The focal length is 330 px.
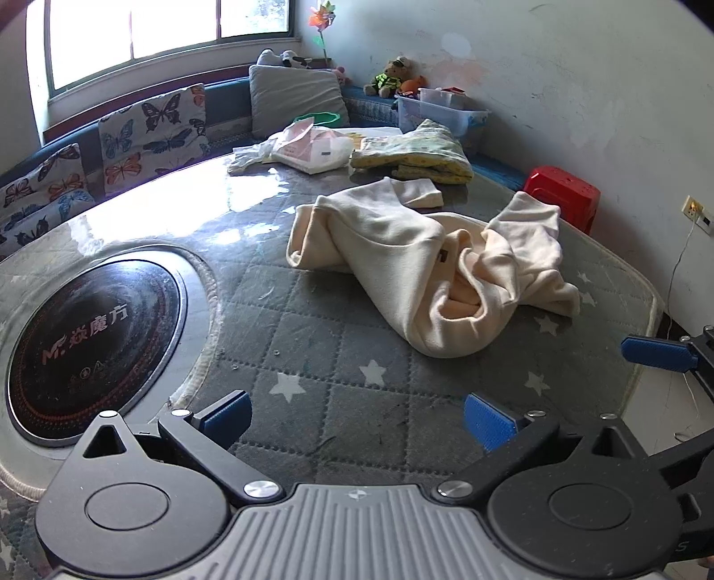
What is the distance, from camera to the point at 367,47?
5.559 feet

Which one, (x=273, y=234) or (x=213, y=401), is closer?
(x=213, y=401)

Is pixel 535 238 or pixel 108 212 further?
pixel 108 212

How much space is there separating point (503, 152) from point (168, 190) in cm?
156.9

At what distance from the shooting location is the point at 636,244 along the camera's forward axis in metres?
1.08

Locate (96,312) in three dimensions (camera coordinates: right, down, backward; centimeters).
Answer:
(-26.4, 0.1, -25.7)

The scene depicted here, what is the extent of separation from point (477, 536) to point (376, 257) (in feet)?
0.80

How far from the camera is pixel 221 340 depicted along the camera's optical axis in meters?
0.24

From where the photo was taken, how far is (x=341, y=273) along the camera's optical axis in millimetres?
300

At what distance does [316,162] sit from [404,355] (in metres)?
0.34

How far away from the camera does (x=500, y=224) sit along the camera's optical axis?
0.36 m

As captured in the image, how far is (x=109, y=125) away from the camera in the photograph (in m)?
1.11

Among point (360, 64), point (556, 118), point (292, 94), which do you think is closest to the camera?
point (556, 118)

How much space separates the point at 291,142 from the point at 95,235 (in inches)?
12.93

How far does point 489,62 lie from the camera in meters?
1.22

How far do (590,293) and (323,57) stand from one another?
2.59 meters

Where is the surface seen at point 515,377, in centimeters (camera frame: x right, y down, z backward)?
(11.7, 4.9, -22.6)

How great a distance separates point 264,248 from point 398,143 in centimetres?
33.6

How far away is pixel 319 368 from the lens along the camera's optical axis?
0.23 meters

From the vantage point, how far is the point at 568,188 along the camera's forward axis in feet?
3.33

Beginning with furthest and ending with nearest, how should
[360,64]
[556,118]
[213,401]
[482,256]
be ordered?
[360,64]
[556,118]
[482,256]
[213,401]

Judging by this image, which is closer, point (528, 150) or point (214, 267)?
point (214, 267)

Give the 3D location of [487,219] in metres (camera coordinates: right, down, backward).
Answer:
(0.165, -0.119, -0.391)
